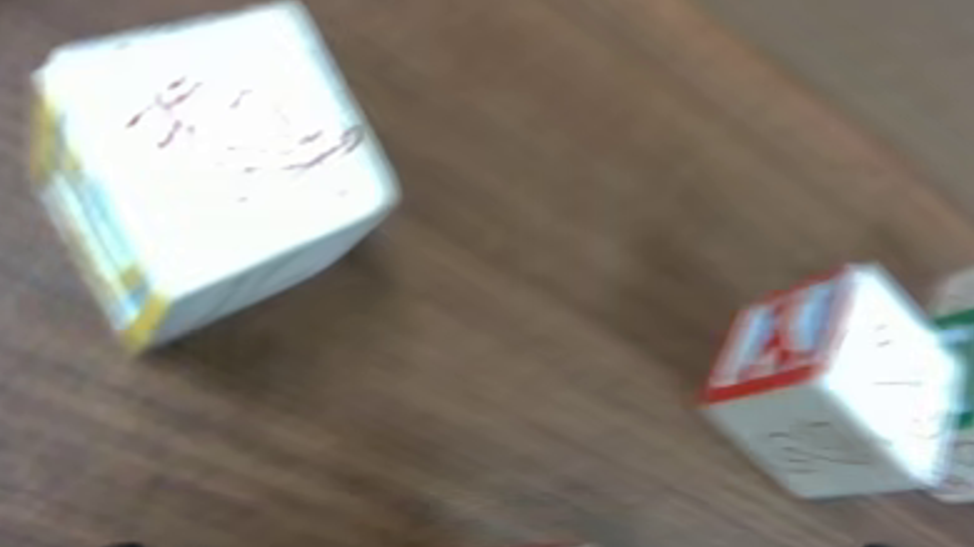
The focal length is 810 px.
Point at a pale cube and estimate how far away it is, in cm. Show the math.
Position in the image: (835, 378)
Endpoints: (758, 306), (934, 482)
Size in pixels = sqrt((934 - 758)^2 + (482 - 306)^2) = 249 px
Physical size: about 4.4 cm
Depth = focal length * physical size / size in pixels = 810 * 4.4 / 249 = 14.3 cm
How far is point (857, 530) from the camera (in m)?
0.174
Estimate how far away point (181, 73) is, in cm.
9.4
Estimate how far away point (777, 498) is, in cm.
16.5
